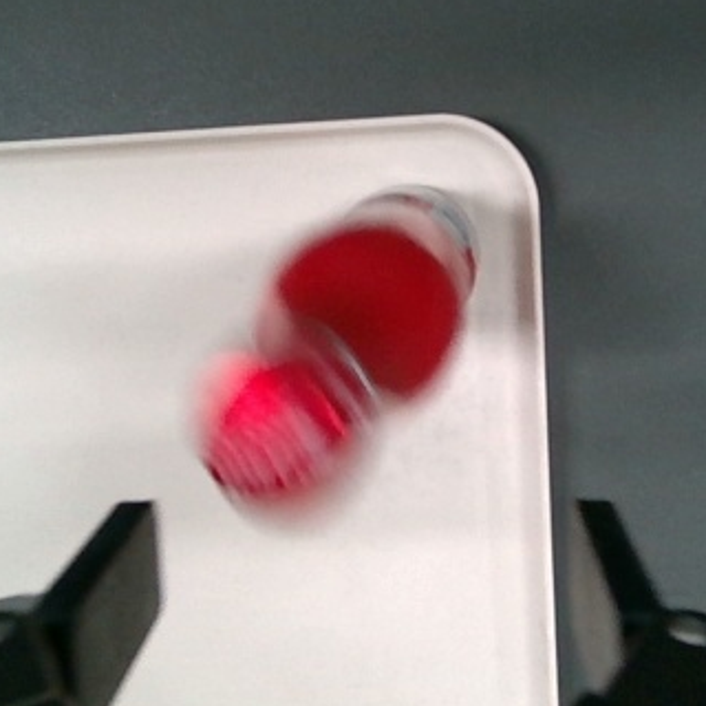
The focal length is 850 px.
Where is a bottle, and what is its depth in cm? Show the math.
Location: (365, 303)
Opposite edges: (276, 277), (391, 402)
Apparent size = sqrt((391 - 276)**2 + (402 - 277)**2) = 170 px
Actual size ~ 4.0 cm
Depth = focal length * actual size / apparent size = 850 * 4.0 / 170 = 20.0 cm
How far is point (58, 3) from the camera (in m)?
0.322
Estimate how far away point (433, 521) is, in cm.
33.0
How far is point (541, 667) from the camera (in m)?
0.333
